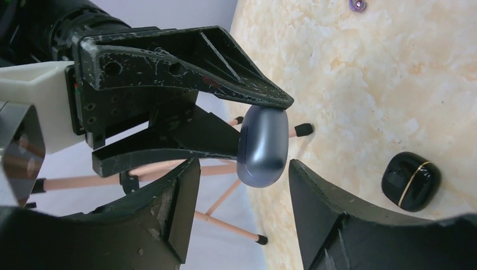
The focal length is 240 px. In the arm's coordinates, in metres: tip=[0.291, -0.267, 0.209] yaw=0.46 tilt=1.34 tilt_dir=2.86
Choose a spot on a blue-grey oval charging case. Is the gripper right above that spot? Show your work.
Blue-grey oval charging case: pixel (262, 154)
Spot straight below the gripper: (242, 166)
Gap right in the picture ≈ 0.003 m
Gap up in the picture ≈ 0.008 m
Picture right, in the arm's axes = (cos(yaw), sin(yaw)) = (cos(0.46), sin(0.46)) = (0.896, 0.444)
Picture up, in the arm's axes = (-sin(yaw), cos(yaw)) = (-0.444, 0.896)
Move = gap right * picture right + gap up * picture up = 0.003 * (0.896, 0.444) + 0.008 * (-0.444, 0.896) = (-0.001, 0.009) m
Goal = tip + move = (0.291, -0.267) + (-0.001, 0.009) = (0.290, -0.258) m
Distance to move = sqrt((-0.001)^2 + 0.009^2) = 0.009 m
Lined up (within 0.02 m)? 0.009 < 0.02, so yes
